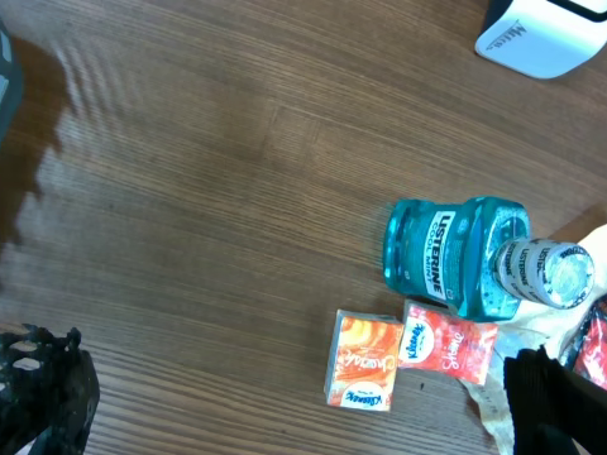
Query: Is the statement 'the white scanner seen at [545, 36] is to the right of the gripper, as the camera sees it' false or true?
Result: true
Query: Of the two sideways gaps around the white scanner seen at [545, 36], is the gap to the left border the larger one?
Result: yes
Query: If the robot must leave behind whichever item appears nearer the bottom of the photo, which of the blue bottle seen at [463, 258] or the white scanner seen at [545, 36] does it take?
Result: the white scanner
